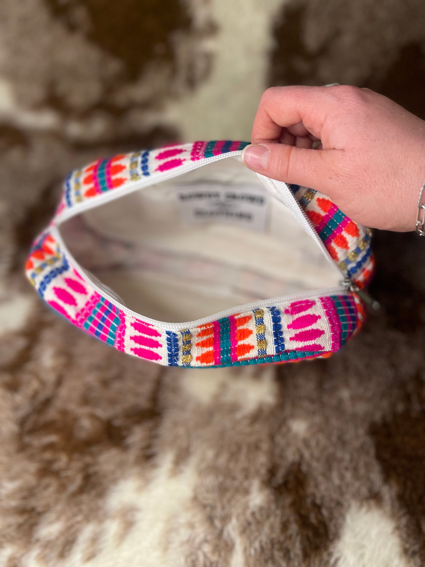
depth at the sewn-in fabric tag - 14.4 inches
nearer item, the white zipper seen at 229,312 vs the spot at pixel 8,217 - The white zipper seen at 229,312
depth reading for the spot at pixel 363,437 - 12.3 inches
deeper of the spot at pixel 103,448 and the spot at pixel 146,124 - The spot at pixel 146,124
